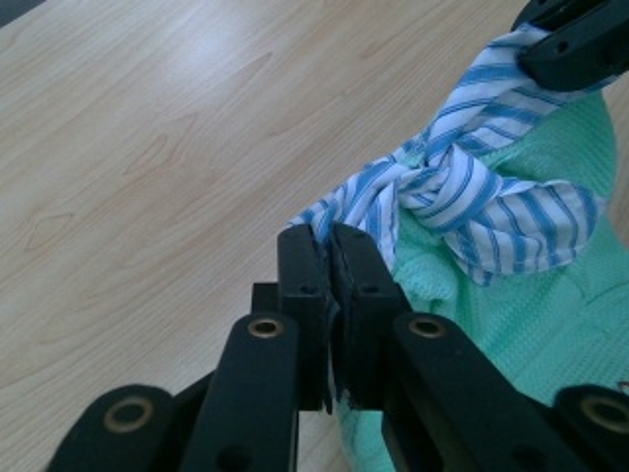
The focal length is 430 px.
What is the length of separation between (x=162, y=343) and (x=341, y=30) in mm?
242

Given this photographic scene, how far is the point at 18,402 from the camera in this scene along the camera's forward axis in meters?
0.18

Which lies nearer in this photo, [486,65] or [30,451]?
[486,65]

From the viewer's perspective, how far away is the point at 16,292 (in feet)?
0.68

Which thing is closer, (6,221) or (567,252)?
(567,252)

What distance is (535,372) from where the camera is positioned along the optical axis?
0.640ft

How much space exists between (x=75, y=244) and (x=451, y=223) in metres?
0.20

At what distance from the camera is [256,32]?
0.992ft

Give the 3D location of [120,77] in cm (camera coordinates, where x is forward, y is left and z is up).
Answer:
(28.0, 13.3, 10.9)

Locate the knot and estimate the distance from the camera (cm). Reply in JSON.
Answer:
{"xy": [460, 193], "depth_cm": 10.5}

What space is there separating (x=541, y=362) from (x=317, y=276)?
0.519ft

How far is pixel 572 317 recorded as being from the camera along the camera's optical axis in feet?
0.66

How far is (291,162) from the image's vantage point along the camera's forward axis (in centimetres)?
25.0

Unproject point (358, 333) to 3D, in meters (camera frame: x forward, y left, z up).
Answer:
(0.076, -0.008, -0.017)

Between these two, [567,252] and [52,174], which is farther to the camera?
[52,174]

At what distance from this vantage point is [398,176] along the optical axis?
0.336 feet

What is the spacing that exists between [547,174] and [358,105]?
164 millimetres

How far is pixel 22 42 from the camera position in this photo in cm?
29.5
